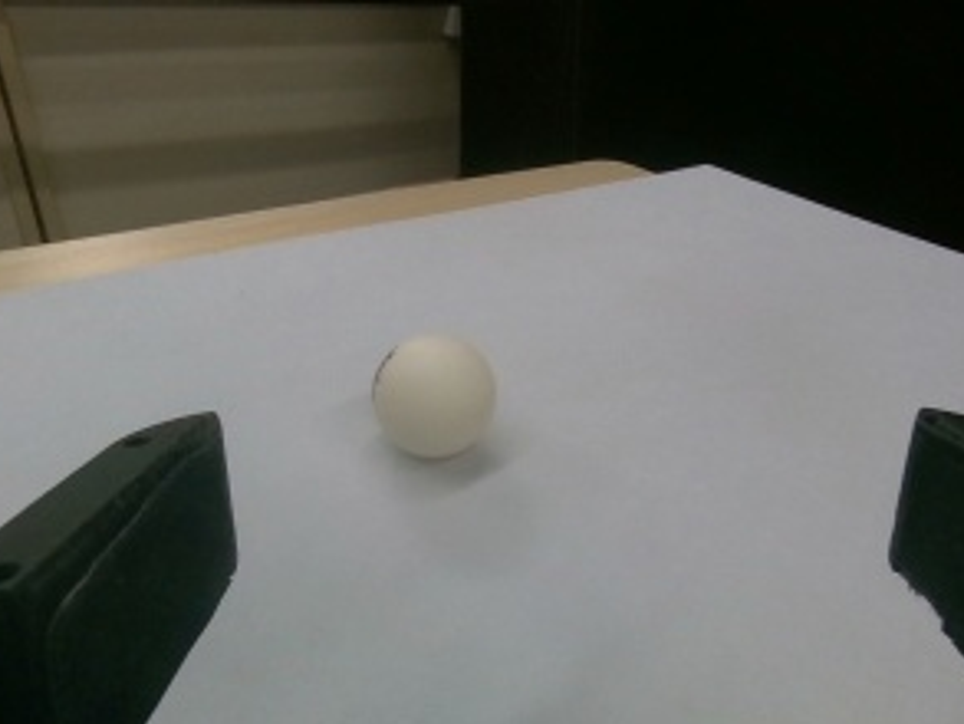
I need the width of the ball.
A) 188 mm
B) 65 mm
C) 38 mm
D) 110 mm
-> C
